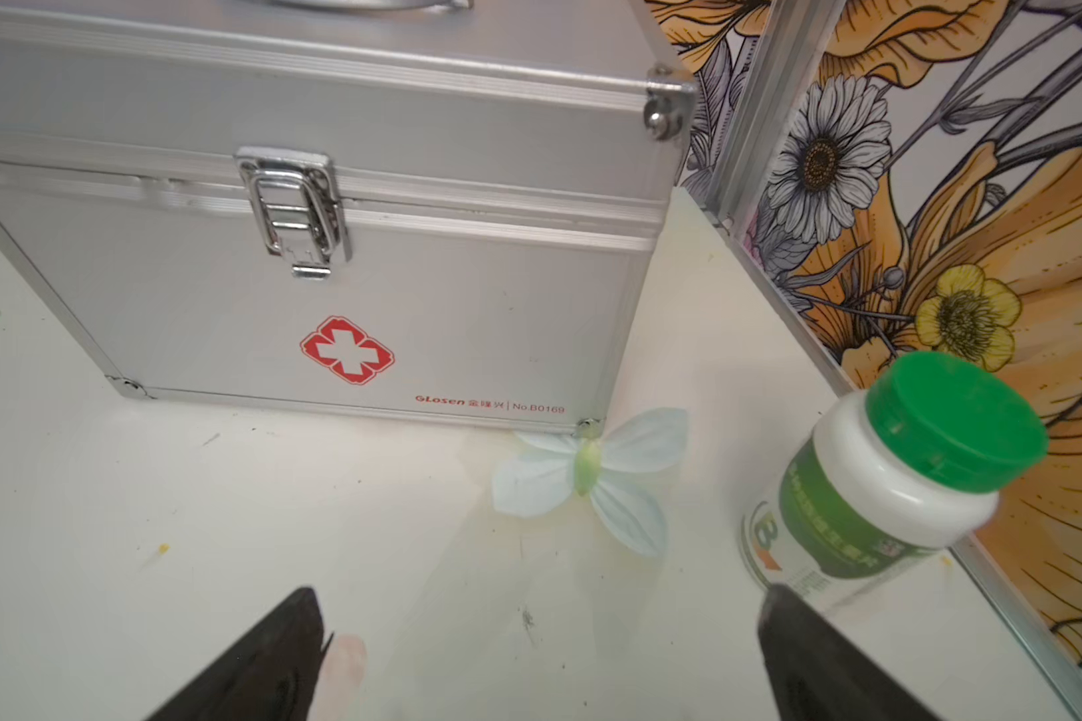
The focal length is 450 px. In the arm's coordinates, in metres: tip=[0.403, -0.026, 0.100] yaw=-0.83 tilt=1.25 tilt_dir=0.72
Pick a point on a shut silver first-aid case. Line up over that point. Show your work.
Shut silver first-aid case: at (300, 208)
Spot straight below the gripper: (523, 695)
Error right in the picture ≈ -0.085 m
Error up in the picture ≈ 0.107 m
Picture right, in the arm's axes = (cos(yaw), sin(yaw)) = (cos(-0.83), sin(-0.83)) = (0.675, -0.738)
Picture up, in the arm's axes = (-sin(yaw), cos(yaw)) = (0.738, 0.675)
Move = error right × picture right + error up × picture up = -0.085 × (0.675, -0.738) + 0.107 × (0.738, 0.675) = (0.022, 0.135) m
New position = tip + move = (0.403, -0.026) + (0.022, 0.135) = (0.425, 0.109) m
Distance to move = √(0.022² + 0.135²) = 0.137 m
Lined up before the move (within 0.02 m)? 0.137 ≥ 0.02, so no
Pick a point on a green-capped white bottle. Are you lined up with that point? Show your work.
Green-capped white bottle: at (892, 484)
Spot straight below the gripper: (523, 695)
Error right in the picture ≈ 0.109 m
Error up in the picture ≈ 0.039 m
Picture right, in the arm's axes = (cos(yaw), sin(yaw)) = (cos(-0.83), sin(-0.83)) = (0.675, -0.738)
Picture up, in the arm's axes = (-sin(yaw), cos(yaw)) = (0.738, 0.675)
Move = error right × picture right + error up × picture up = 0.109 × (0.675, -0.738) + 0.039 × (0.738, 0.675) = (0.102, -0.054) m
New position = tip + move = (0.403, -0.026) + (0.102, -0.054) = (0.505, -0.080) m
Distance to move = √(0.102² + (-0.054)²) = 0.115 m
Lined up (within 0.02 m)? 0.115 ≥ 0.02, so no
